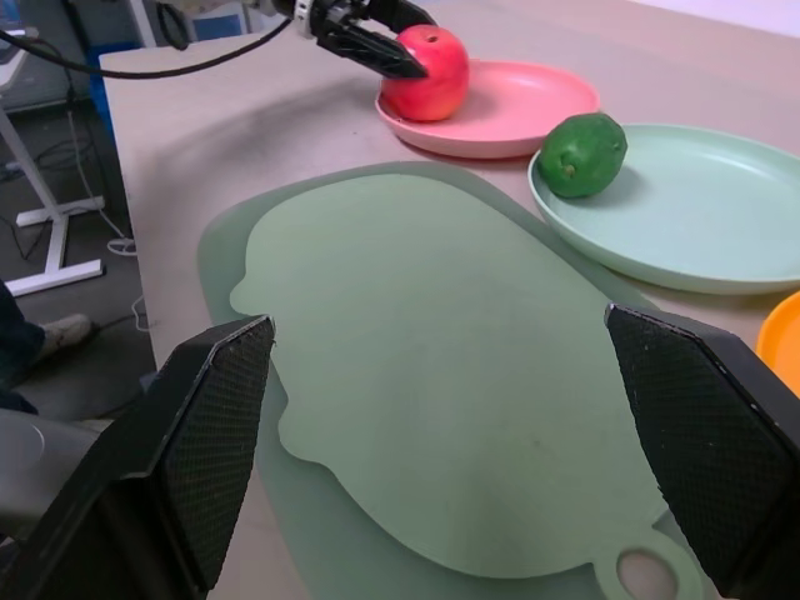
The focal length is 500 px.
How wide must the gripper open to fit around the dark green fruit (inches)? Number only.

2.3

What's the 3D distance the dark green fruit at (581, 156) to the red apple at (434, 96) (inches)? Number only.

5.9

Which would the camera see as farther away: the red apple or the dark green fruit?

red apple

